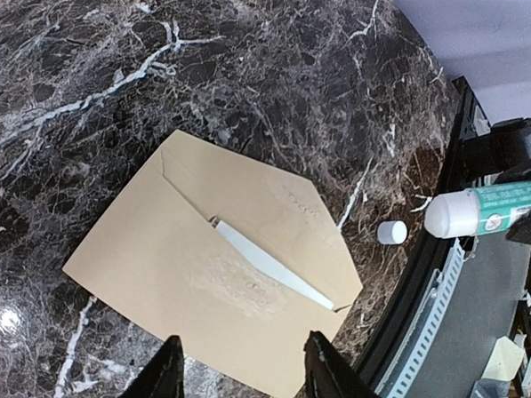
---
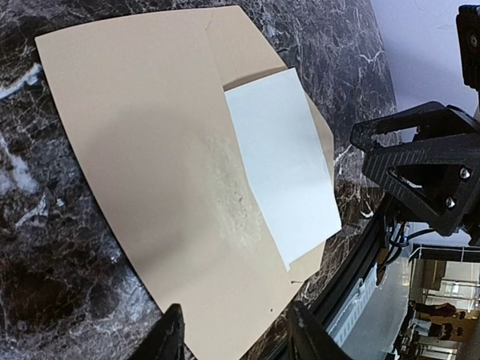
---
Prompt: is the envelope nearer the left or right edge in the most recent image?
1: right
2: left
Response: 2

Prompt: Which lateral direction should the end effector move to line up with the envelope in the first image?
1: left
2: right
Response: 1

